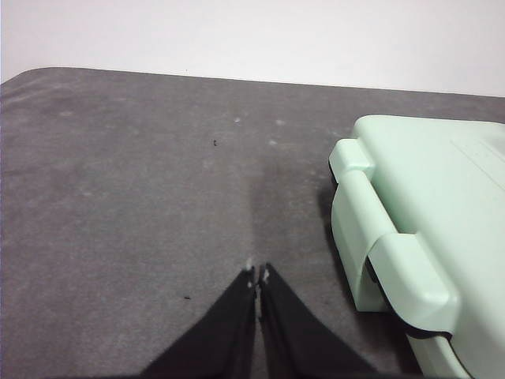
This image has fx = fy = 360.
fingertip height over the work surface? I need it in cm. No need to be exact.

12 centimetres

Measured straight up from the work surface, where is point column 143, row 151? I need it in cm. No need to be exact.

0 centimetres

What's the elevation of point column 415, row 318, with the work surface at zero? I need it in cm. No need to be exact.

6 centimetres

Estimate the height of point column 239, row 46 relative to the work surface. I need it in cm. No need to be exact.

6 centimetres

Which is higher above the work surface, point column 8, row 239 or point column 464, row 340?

Point column 464, row 340

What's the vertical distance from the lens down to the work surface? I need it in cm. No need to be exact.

21 centimetres

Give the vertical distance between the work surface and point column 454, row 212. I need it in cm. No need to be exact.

9 centimetres

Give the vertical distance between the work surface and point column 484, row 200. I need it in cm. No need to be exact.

9 centimetres

